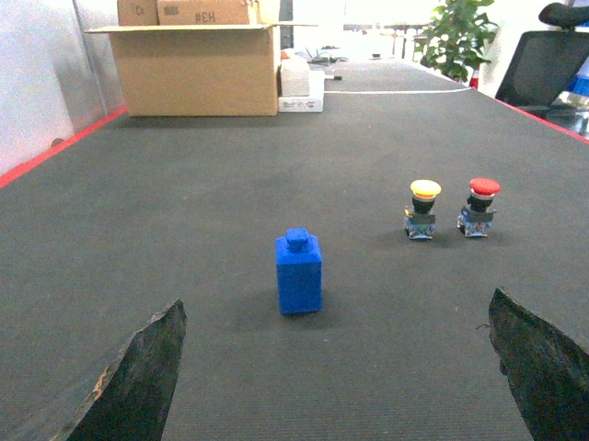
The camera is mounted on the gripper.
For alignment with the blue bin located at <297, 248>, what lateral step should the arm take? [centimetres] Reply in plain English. 1.3 centimeters left.
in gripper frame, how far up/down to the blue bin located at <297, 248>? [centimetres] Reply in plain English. Go 13.7 centimeters down.
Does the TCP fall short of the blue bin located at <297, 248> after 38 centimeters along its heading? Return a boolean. false
